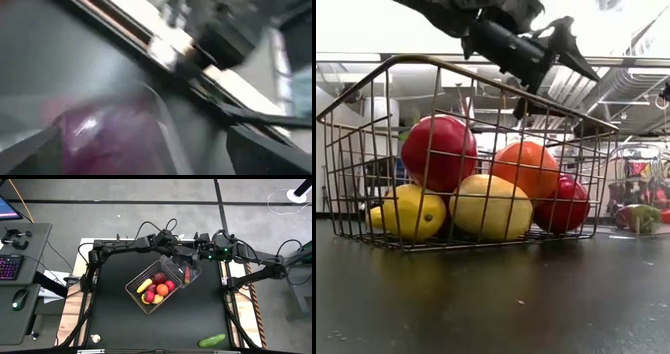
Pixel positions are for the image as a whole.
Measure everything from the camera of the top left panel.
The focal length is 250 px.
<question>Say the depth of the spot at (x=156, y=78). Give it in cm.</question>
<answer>That's 45.2 cm.</answer>
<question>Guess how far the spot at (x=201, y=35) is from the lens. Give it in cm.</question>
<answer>Roughly 42.4 cm.</answer>
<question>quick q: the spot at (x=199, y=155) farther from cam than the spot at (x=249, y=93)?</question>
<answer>no</answer>
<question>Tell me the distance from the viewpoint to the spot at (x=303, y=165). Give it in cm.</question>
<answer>The depth is 7.4 cm.</answer>
